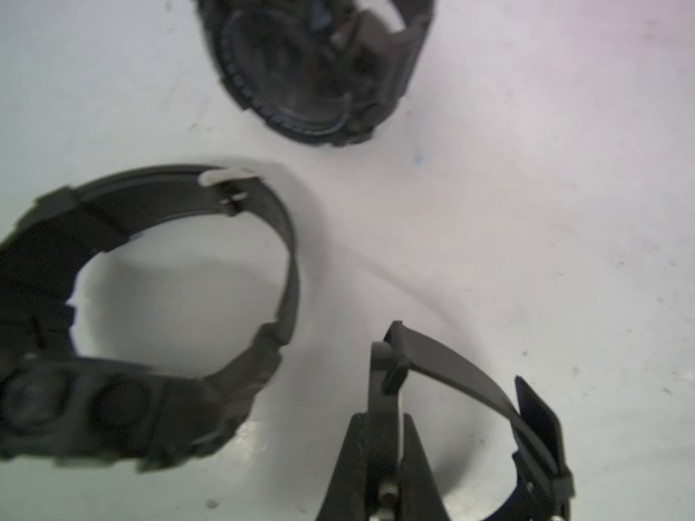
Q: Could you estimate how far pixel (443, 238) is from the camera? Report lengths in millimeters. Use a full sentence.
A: Pixel (443, 238) lies at roughly 111 mm from the camera.
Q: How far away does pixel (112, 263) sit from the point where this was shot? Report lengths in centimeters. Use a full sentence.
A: The distance between the lens and pixel (112, 263) is 10.1 cm.
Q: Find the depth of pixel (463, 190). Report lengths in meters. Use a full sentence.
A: Relative to the camera, pixel (463, 190) sits at a depth of 0.113 m.
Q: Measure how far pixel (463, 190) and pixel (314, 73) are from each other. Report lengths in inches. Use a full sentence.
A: The 3D distance between pixel (463, 190) and pixel (314, 73) comes to 2.6 in.
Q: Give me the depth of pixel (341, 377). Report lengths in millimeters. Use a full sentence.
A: From the lens, pixel (341, 377) is about 105 mm away.
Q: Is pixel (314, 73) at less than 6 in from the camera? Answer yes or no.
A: yes
